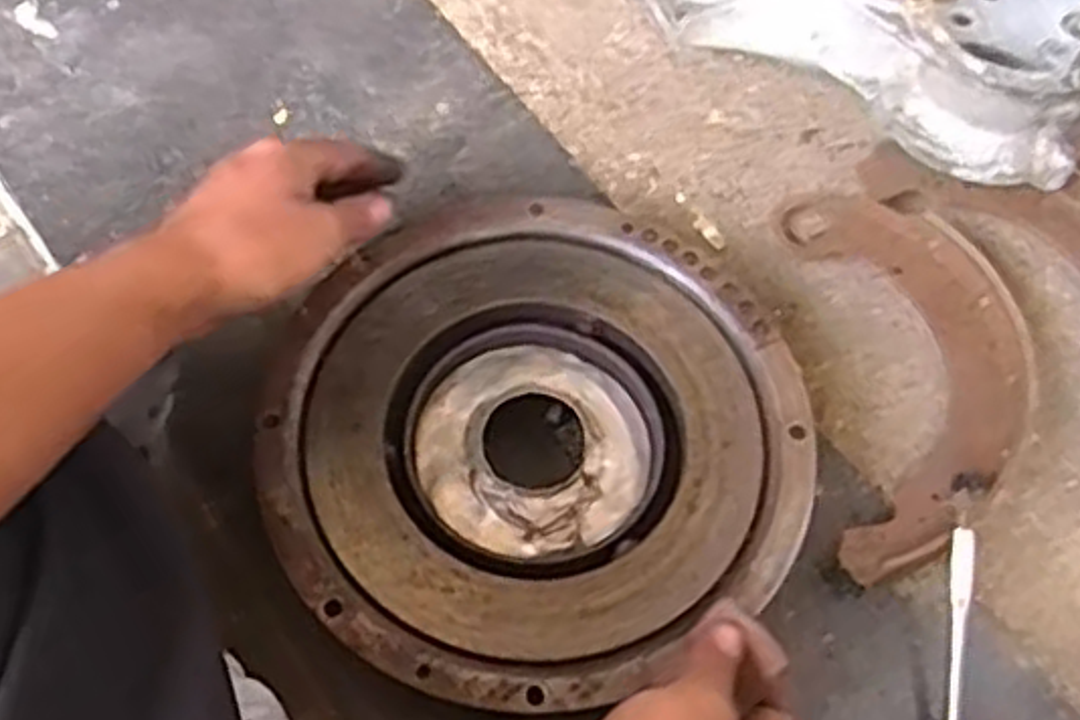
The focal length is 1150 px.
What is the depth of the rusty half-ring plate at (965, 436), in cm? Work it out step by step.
Edges: (839, 192), (906, 573)
True size ~ 21.1 cm
Apparent size = sqrt((906 - 839)**2 + (573 - 192)**2) = 387 px
Depth = focal length * true size / apparent size = 1150 * 21.1 / 387 = 62.7 cm
